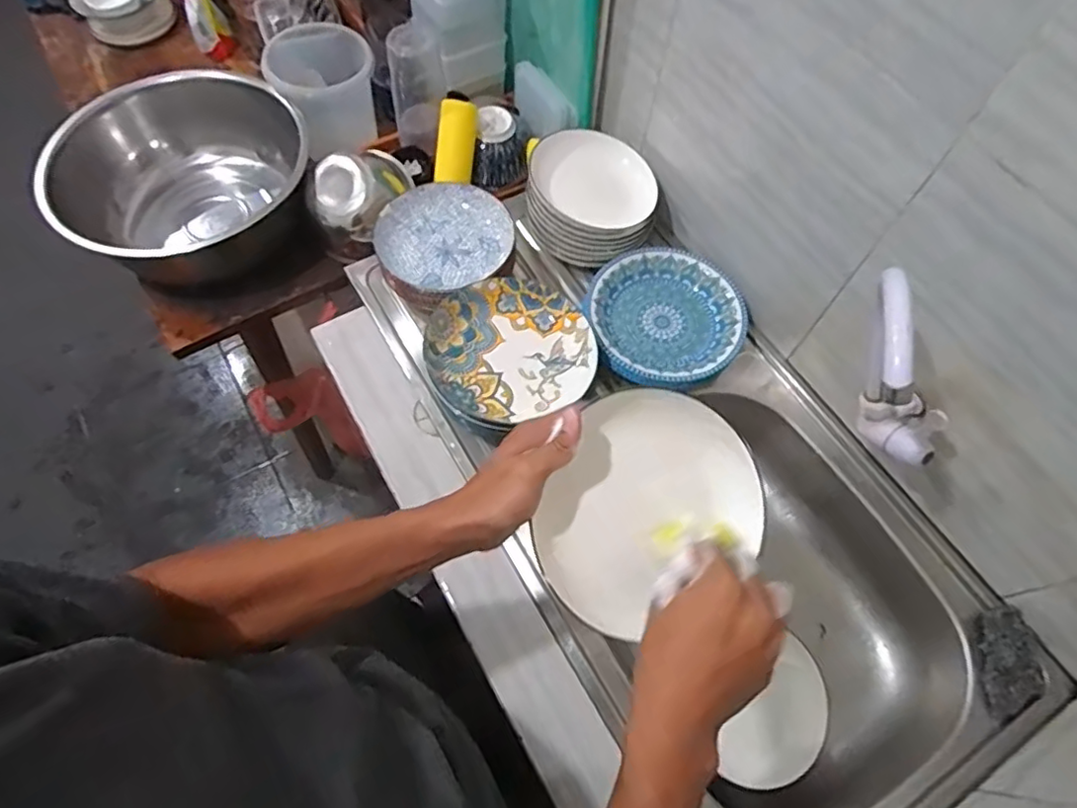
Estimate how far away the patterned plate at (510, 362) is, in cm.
81.6
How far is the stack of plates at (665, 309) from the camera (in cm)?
89.1
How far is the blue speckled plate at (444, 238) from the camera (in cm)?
90.6
